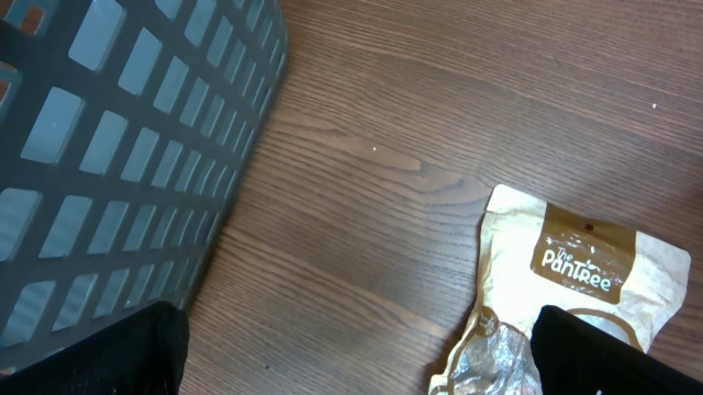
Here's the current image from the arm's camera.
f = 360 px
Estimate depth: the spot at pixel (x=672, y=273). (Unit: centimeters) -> 27.0
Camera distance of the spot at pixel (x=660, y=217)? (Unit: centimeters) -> 29.0
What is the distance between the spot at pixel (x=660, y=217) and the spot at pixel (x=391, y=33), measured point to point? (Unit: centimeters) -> 28.0
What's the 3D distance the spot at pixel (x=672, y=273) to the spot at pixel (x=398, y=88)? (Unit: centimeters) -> 26.4
